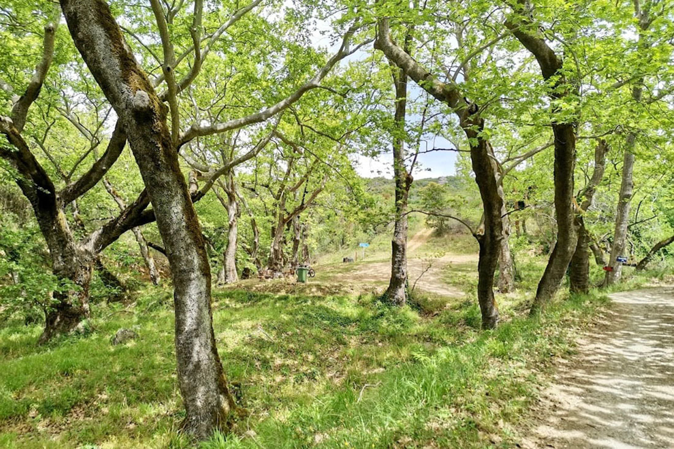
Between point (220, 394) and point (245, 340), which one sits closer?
point (220, 394)

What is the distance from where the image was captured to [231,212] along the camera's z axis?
608 inches

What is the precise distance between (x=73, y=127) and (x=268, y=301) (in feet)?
41.2

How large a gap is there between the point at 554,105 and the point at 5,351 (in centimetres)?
1156

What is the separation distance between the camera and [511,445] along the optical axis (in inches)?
109

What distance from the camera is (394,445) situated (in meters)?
2.73

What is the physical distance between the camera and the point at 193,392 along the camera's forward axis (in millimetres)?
3809

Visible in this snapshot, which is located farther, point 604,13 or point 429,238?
point 429,238

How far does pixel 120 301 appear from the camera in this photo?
13.1m

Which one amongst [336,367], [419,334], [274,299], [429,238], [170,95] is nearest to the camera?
[170,95]

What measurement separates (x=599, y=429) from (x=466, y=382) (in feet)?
3.98

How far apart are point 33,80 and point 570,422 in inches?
400

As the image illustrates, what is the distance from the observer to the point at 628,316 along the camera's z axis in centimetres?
668

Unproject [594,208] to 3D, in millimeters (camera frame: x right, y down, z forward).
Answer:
(13360, -828, 16406)

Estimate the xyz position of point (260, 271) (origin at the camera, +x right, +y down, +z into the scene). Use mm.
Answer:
(-4837, 2953, 20016)

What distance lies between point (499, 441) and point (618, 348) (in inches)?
148

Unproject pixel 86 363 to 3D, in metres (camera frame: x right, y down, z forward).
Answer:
(-4.49, 2.50, 5.66)

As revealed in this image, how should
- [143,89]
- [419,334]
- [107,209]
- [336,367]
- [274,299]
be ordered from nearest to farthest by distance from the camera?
[143,89] < [336,367] < [419,334] < [274,299] < [107,209]

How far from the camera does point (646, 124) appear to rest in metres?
7.00

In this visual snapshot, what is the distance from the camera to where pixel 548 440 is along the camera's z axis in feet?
9.35

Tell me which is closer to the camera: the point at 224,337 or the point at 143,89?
the point at 143,89

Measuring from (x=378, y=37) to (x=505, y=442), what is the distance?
762 centimetres

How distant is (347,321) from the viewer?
10.1 metres
